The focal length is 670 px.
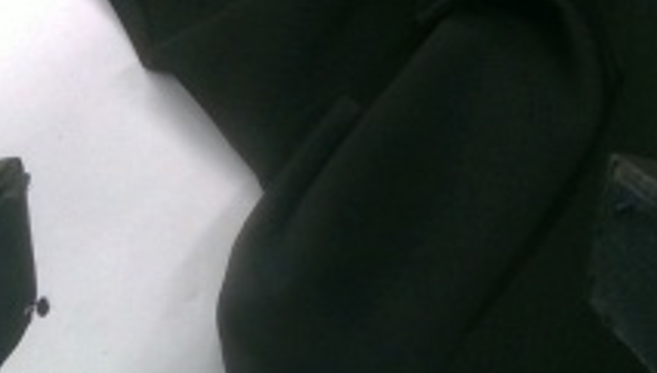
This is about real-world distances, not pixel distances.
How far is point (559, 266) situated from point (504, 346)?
2.6 centimetres

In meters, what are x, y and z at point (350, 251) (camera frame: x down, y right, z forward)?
(0.016, 0.005, 0.168)

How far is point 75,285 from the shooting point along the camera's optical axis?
16.2 centimetres

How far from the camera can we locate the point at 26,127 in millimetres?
181

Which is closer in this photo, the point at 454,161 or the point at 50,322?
the point at 50,322

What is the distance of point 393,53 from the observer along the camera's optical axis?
20.0 cm

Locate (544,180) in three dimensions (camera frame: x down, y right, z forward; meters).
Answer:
(-0.002, 0.056, 0.185)

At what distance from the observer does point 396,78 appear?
7.57 inches

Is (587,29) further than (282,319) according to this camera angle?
Yes

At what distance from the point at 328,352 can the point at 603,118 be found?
0.103 meters

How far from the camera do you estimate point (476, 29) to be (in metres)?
0.199

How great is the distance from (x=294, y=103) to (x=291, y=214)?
0.113 ft

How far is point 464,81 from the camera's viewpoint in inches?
7.52

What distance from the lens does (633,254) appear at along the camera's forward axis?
0.304ft

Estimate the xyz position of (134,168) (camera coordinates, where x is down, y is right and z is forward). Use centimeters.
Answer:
(-0.5, -5.3, 17.9)

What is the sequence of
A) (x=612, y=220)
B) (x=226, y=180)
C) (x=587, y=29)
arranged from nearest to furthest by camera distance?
(x=612, y=220)
(x=226, y=180)
(x=587, y=29)

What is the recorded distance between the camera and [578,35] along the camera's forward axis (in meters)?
0.202

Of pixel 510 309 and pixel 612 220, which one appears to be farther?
pixel 510 309

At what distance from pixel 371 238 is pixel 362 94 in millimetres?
45

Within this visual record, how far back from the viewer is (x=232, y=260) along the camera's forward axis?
16.6 cm

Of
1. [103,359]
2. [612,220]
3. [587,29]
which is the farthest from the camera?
[587,29]
